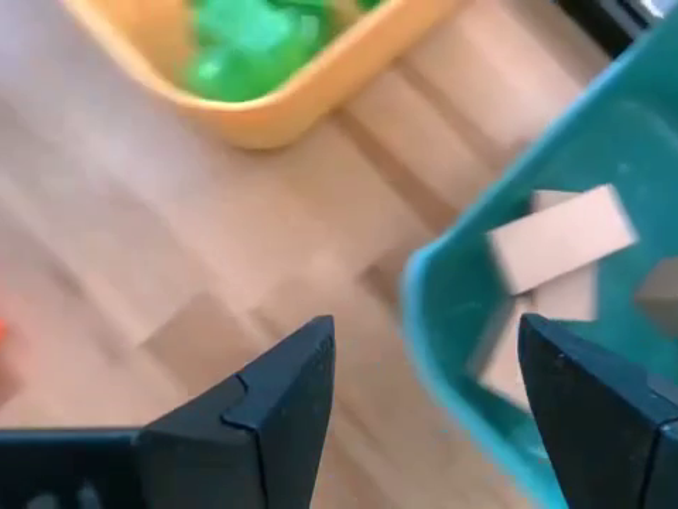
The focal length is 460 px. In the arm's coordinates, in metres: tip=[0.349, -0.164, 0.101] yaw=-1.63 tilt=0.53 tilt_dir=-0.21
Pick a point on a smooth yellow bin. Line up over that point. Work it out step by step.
Smooth yellow bin: pixel (140, 28)
Spot straight below the gripper: (414, 334)
Error right in the picture ≈ -0.123 m
Error up in the picture ≈ 0.143 m
Picture right, in the arm's axes = (cos(yaw), sin(yaw)) = (cos(-1.63), sin(-1.63)) = (-0.059, -0.998)
Picture up, in the arm's axes = (-sin(yaw), cos(yaw)) = (0.998, -0.059)
Move = error right · picture right + error up · picture up = -0.123 · (-0.059, -0.998) + 0.143 · (0.998, -0.059) = (0.150, 0.114) m
Target = tip + move = (0.349, -0.164) + (0.150, 0.114) = (0.499, -0.050) m
Distance to move = √(0.150² + 0.114²) = 0.188 m
Lined up already (within 0.02 m)? 0.188 ≥ 0.02, so no
